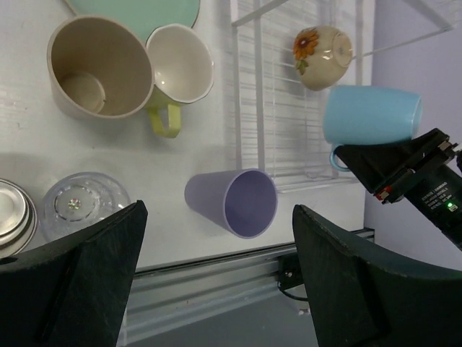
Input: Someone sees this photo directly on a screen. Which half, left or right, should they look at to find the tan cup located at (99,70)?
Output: left
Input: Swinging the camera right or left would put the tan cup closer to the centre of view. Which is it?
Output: left
